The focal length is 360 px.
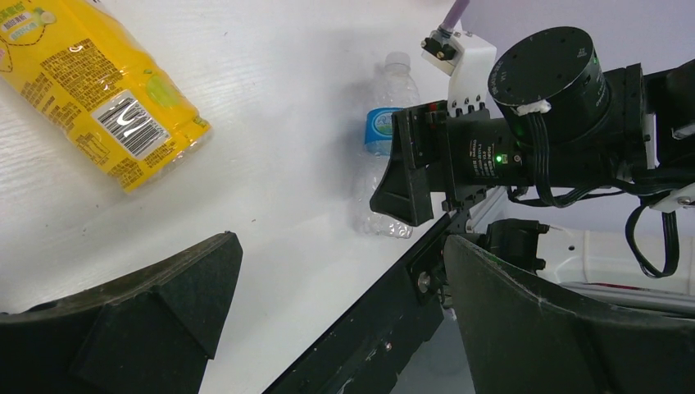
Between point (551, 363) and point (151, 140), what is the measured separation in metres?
0.209

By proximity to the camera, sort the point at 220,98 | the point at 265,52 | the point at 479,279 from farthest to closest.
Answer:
the point at 265,52
the point at 220,98
the point at 479,279

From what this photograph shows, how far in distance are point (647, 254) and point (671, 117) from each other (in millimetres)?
238

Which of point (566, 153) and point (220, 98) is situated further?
point (220, 98)

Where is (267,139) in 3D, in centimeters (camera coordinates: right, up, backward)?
(-8.0, 5.8, -33.5)

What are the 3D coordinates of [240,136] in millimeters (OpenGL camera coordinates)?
(-99, 57, -314)

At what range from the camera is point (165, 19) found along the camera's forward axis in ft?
0.888

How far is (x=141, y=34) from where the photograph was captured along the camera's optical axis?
258mm

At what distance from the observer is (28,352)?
0.054 meters

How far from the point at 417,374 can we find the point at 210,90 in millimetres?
438

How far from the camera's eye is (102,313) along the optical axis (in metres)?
0.070

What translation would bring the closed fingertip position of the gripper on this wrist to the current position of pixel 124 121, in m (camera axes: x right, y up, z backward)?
(-0.119, 0.060, -0.042)

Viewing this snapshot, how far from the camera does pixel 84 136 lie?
0.193 metres

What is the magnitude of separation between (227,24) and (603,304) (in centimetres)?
33.5

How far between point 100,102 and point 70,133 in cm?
2.9

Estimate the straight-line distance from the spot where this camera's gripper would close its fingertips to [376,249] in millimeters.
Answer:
302

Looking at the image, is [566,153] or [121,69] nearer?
[121,69]

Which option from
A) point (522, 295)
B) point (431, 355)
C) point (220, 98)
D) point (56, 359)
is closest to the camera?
point (56, 359)

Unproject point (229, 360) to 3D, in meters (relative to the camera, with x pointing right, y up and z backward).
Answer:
(-0.104, -0.135, -0.300)

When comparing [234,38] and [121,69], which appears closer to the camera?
[121,69]

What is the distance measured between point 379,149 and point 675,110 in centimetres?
25.7

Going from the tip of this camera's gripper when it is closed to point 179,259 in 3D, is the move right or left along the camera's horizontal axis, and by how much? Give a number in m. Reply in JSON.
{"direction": "left", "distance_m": 0.048}

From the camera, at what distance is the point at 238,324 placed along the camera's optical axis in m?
0.307

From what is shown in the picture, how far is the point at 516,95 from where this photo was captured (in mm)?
195

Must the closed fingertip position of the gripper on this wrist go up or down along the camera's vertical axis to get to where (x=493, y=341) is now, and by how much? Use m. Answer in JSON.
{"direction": "down", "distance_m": 0.021}

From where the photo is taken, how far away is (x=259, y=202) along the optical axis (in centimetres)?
32.6

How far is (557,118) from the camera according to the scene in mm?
198
